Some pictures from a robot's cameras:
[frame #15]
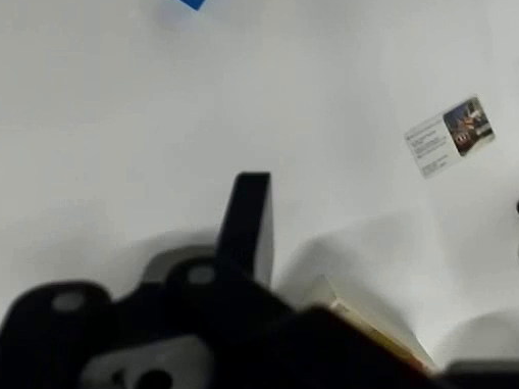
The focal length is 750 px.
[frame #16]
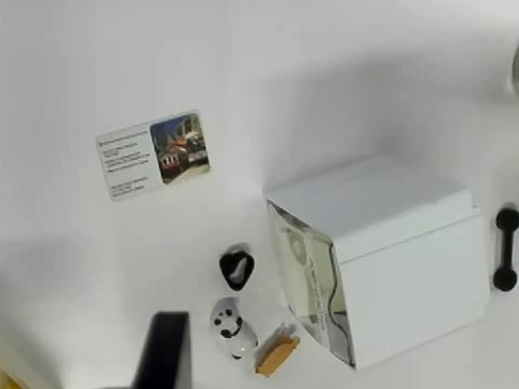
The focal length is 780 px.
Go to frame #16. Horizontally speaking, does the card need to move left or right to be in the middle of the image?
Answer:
right
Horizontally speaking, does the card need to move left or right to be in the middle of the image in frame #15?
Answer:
left
